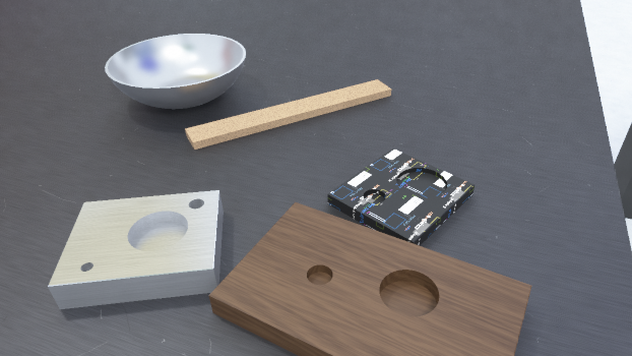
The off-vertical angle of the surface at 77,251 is 90 degrees.
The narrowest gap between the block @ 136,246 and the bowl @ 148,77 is 15.1 cm.
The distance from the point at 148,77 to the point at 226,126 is 16.4 cm.
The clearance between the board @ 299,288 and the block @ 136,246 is 0.8 cm.
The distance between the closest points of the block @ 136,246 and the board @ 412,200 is 9.0 cm.
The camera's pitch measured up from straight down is 53 degrees.
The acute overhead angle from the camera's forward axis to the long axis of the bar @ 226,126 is 64 degrees.
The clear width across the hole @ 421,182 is 4.4 cm.
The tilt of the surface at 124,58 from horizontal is 69 degrees.
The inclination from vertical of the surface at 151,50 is 24 degrees.
